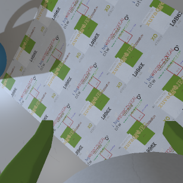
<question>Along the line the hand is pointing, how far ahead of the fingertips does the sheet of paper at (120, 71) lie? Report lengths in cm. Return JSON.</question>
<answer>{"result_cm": 12.0}</answer>
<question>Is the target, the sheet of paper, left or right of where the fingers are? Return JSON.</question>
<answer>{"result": "right"}</answer>
